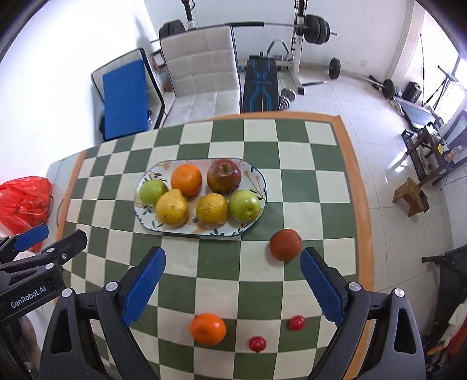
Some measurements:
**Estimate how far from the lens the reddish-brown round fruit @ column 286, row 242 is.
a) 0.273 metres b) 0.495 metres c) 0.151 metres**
a

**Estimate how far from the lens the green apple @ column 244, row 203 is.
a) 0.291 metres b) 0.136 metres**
a

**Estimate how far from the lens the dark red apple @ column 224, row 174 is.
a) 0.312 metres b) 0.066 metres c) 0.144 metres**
a

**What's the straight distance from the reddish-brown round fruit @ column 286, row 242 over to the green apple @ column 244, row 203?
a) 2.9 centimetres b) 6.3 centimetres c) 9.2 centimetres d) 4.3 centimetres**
c

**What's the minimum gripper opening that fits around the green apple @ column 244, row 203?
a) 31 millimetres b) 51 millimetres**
b

